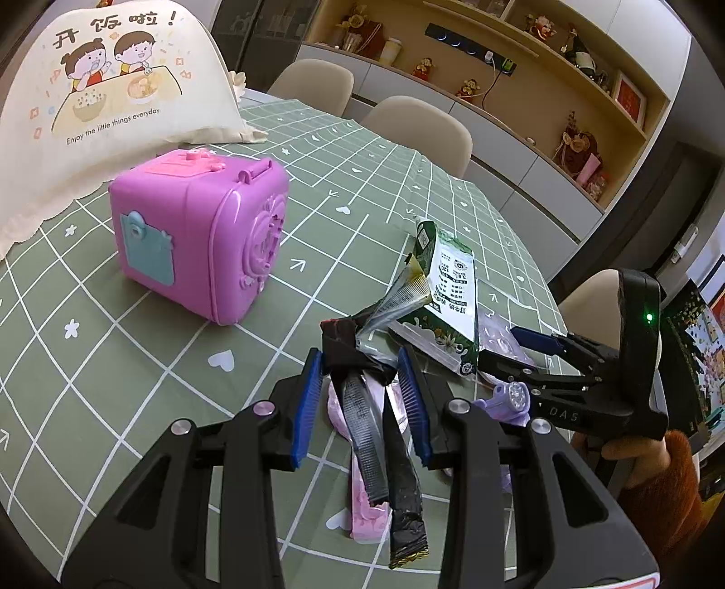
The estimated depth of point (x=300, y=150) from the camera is 14.1 in.
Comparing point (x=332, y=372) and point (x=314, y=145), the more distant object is point (x=314, y=145).
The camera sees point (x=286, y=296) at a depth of 7.3 in.
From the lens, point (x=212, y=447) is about 2.5 in away.
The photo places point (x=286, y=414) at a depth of 3.0 in.
